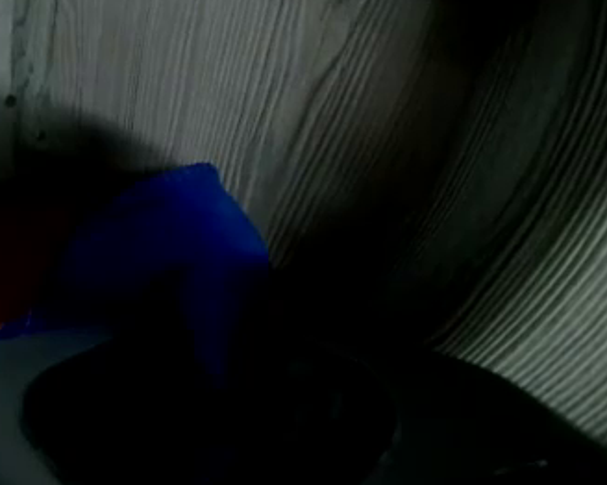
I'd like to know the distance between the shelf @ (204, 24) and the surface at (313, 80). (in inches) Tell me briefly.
The actual distance between the shelf @ (204, 24) and the surface at (313, 80) is close to 2.4 inches.
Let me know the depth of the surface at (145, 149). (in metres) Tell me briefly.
From the lens, the surface at (145, 149) is about 0.140 metres away.
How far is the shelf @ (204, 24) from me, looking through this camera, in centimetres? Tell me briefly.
The camera is separated from the shelf @ (204, 24) by 10.0 centimetres.
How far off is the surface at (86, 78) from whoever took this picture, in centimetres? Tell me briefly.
The surface at (86, 78) lies at roughly 11.5 centimetres from the camera.
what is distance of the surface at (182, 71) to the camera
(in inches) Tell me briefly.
Measured from the camera, the surface at (182, 71) is 4.5 inches away.
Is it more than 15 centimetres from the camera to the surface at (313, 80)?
no
